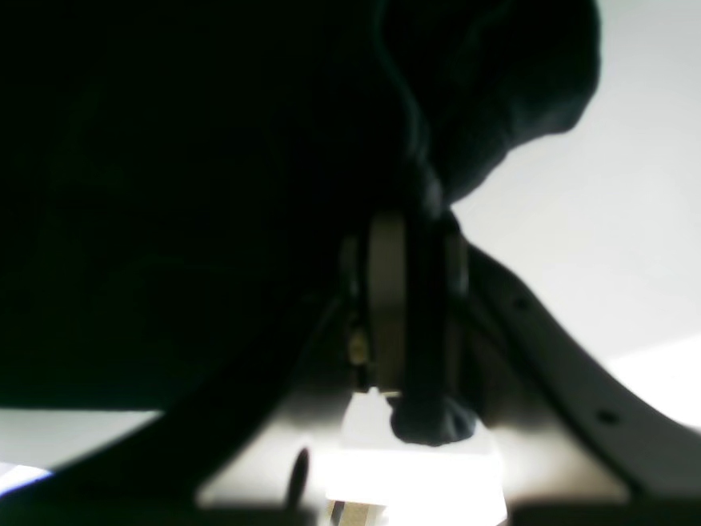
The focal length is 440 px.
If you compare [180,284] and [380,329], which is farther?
[180,284]

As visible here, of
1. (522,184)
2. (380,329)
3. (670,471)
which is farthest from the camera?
(522,184)

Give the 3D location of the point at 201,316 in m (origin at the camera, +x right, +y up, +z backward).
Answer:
(-0.046, -0.017, -0.146)

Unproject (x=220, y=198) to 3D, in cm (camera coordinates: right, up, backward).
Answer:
(-3.8, 1.9, -13.7)

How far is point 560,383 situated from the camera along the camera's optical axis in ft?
0.193

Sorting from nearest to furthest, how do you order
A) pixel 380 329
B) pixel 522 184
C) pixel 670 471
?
pixel 670 471 → pixel 380 329 → pixel 522 184

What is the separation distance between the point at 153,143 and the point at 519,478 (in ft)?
0.422

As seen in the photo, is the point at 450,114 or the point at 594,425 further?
the point at 450,114

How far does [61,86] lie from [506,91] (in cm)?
12.5

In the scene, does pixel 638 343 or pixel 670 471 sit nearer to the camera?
pixel 670 471

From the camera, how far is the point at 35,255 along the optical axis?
15.0 centimetres

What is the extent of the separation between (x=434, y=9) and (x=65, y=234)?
126 millimetres

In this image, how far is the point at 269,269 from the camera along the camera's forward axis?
0.139m

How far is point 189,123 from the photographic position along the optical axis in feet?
0.439

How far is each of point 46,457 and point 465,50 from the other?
7.93 inches

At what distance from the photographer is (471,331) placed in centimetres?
8.0

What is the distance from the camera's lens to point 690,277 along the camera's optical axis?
140 mm

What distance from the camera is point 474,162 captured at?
0.109 metres

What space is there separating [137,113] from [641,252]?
0.167 meters

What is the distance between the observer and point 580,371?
0.201ft

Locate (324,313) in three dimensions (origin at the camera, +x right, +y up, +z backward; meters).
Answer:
(-0.004, -0.010, -0.085)

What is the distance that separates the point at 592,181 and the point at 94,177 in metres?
0.157

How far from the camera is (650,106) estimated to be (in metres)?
0.130
